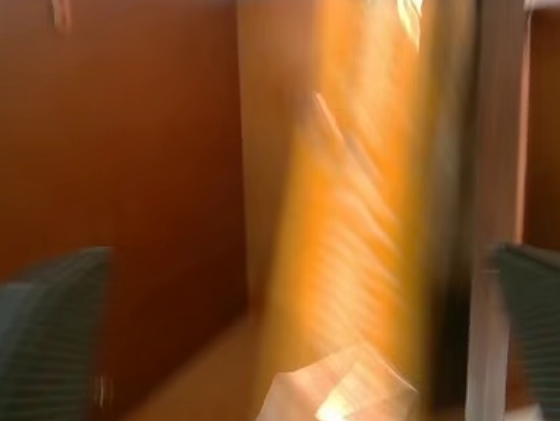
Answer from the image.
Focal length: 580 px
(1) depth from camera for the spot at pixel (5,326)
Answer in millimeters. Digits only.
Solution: 69
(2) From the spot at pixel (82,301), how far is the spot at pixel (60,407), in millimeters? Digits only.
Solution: 17
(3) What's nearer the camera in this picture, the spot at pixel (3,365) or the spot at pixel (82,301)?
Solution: spot at pixel (3,365)
